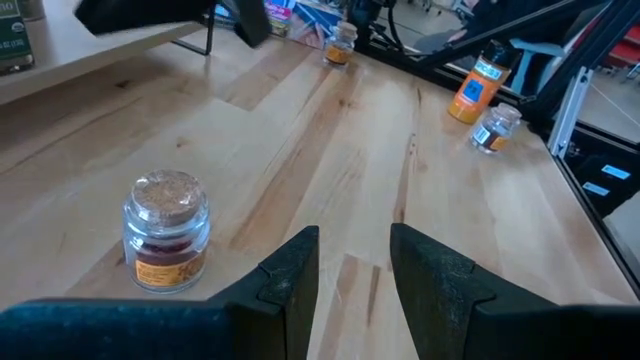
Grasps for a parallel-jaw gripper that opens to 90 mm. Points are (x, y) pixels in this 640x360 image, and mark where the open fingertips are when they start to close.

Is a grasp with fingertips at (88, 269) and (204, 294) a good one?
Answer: No

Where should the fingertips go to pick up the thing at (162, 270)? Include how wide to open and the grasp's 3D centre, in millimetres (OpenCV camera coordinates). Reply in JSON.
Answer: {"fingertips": [[99, 241], [228, 232]], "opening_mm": 61, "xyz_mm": [-80, 28, 166]}

